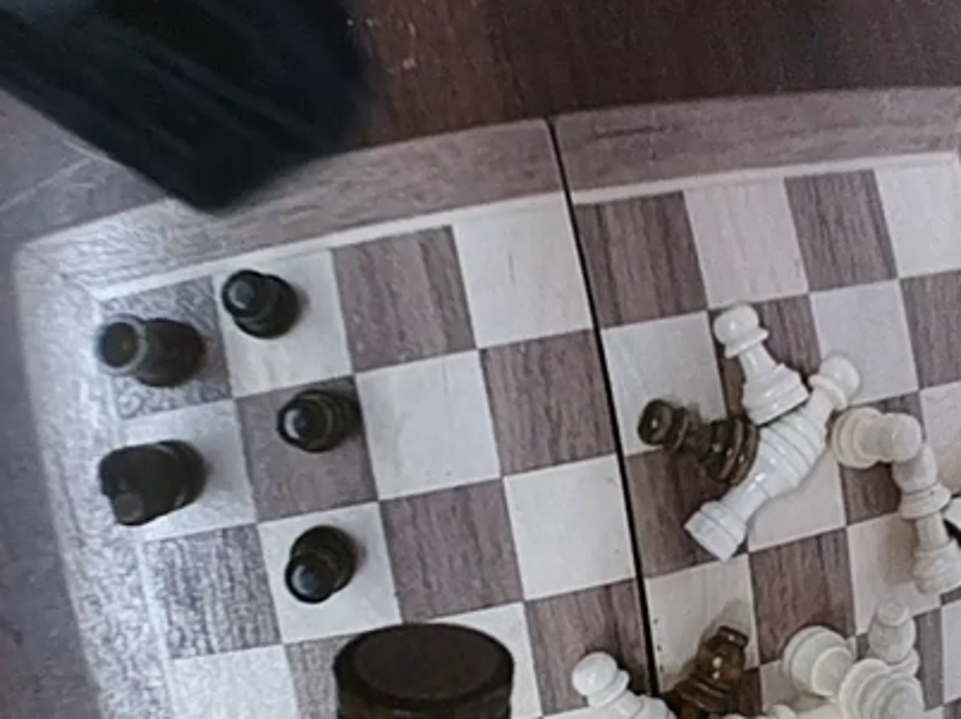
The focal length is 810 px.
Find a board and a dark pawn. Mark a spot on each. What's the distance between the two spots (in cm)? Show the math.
Board: pixel (507, 285), depth ≈ 19.0 cm
Dark pawn: pixel (151, 481), depth ≈ 16.2 cm
Difference in the image plane ≈ 8.9 cm
Depth difference = 19.0 - 16.2 = 2.8 cm
Total distance = sqrt(difference in the image plane^2 + depth difference^2) = sqrt(8.9^2 + 2.8^2) = 9.3 cm
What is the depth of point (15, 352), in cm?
21.8
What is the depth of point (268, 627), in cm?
19.3
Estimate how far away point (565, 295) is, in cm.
18.9
